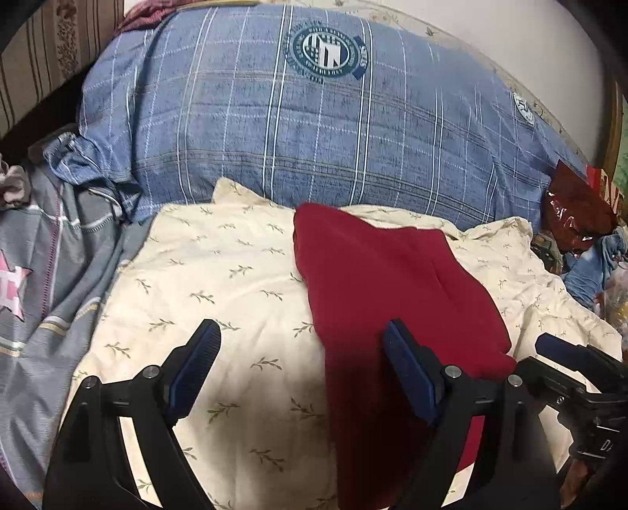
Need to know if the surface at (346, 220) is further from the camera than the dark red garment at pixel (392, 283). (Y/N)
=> Y
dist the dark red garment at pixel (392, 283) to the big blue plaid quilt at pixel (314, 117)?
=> 31.6 centimeters
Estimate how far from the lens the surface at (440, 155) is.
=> 39.2 centimeters
